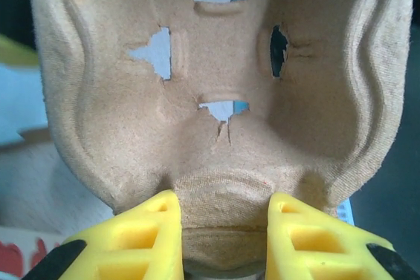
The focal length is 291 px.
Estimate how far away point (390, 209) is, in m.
0.435
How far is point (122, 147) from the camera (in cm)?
9.6
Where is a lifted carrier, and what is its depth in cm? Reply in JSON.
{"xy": [221, 61], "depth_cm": 12.4}
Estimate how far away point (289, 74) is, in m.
0.114
